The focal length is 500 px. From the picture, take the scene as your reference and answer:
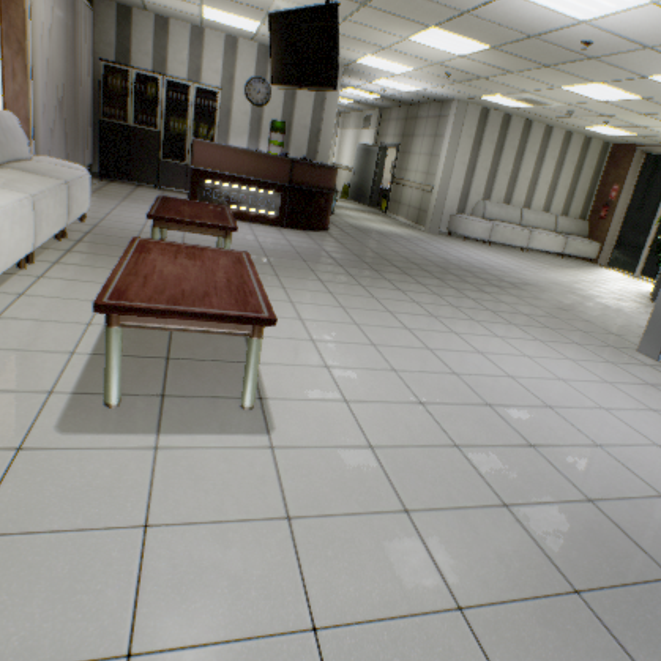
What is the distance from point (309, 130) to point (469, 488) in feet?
36.3

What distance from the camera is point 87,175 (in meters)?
6.40

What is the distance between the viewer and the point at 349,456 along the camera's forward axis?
2427mm

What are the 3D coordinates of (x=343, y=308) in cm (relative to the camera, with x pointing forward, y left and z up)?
(492, -15, 21)

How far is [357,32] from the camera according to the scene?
8290 millimetres

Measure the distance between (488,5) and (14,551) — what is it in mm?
6600

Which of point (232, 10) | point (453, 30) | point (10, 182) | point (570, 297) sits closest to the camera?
point (10, 182)

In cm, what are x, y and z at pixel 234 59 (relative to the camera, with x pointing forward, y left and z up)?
(1115, 195, 571)

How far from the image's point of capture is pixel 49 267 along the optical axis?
4586 millimetres

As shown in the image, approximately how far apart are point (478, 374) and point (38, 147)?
6.83 metres

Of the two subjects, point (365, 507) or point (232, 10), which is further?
point (232, 10)

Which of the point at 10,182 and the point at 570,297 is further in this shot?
the point at 570,297

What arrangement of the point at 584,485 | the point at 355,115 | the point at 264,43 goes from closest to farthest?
the point at 584,485 < the point at 264,43 < the point at 355,115

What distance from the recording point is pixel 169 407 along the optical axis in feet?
8.63

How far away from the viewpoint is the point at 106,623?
145 centimetres

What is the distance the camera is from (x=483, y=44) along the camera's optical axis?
7.32m

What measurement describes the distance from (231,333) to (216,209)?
378 cm

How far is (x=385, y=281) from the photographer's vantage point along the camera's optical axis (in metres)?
6.46

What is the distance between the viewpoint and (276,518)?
1947 millimetres

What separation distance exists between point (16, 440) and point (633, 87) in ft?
30.1

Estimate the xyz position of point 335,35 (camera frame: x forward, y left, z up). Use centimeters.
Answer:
(568, -9, 323)

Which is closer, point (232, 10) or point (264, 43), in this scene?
point (232, 10)

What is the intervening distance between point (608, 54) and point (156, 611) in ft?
25.5
